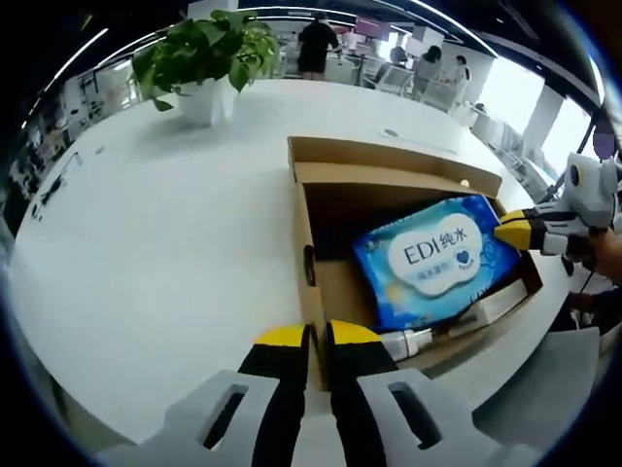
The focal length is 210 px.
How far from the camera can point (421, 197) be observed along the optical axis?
19.9 cm

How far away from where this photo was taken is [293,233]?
0.245 meters

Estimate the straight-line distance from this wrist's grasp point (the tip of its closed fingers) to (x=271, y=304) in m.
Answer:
0.082

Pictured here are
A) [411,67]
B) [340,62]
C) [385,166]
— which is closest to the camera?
[385,166]

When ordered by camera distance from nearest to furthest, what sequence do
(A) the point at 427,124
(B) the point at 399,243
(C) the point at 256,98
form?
(B) the point at 399,243 < (C) the point at 256,98 < (A) the point at 427,124

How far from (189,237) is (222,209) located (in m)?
0.060

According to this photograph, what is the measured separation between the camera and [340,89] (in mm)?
734

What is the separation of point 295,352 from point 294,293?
0.421ft

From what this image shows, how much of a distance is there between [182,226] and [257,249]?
4.49 inches

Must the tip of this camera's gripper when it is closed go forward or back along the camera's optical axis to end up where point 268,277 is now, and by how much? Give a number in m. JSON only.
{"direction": "forward", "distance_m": 0.083}

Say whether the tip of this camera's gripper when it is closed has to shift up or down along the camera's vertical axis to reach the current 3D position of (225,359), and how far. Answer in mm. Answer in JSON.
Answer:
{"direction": "down", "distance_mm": 67}

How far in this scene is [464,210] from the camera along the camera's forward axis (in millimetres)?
184

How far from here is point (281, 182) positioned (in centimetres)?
30.0

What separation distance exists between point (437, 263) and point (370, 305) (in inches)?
3.18

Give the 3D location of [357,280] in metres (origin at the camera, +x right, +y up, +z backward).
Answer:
(0.042, -0.052, -0.214)

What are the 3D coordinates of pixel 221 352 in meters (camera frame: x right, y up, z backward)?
(-0.091, -0.113, -0.152)

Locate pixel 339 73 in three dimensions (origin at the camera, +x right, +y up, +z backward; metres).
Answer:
(0.301, 2.257, -2.281)

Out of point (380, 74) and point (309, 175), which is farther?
point (380, 74)

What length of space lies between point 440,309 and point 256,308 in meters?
0.178

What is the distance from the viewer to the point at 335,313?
18.9cm

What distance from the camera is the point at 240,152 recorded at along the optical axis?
13.44 inches

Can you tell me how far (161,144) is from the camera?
1.149 feet

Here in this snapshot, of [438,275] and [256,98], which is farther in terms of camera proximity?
[256,98]

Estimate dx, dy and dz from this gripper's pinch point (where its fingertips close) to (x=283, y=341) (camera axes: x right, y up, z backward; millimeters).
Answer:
(-13, 1, 42)

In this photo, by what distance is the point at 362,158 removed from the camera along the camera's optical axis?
1.047 feet

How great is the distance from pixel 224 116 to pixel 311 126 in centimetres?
22.6

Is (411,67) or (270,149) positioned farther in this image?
(411,67)
